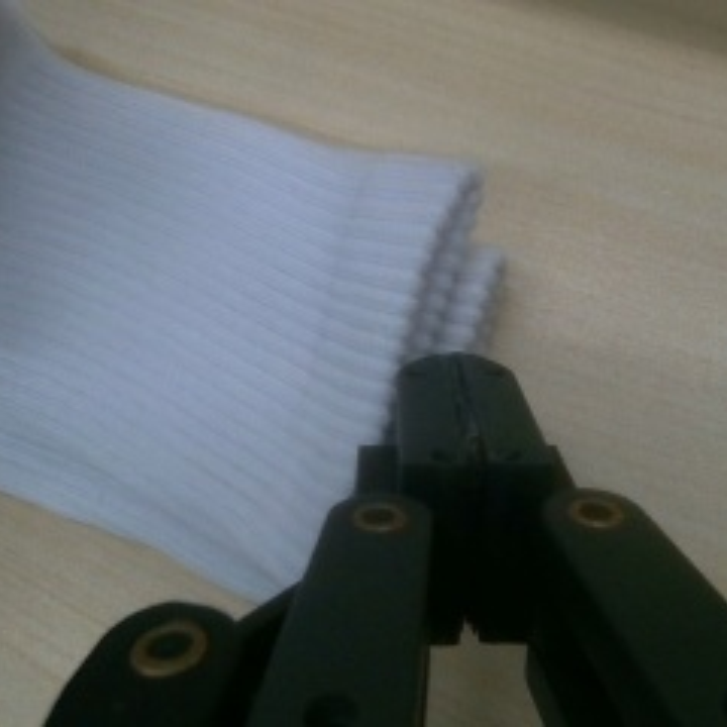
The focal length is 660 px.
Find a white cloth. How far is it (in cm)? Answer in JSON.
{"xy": [104, 292], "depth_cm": 11.1}
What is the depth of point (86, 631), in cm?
12.8
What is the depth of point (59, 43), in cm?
14.7
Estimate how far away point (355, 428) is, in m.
0.09
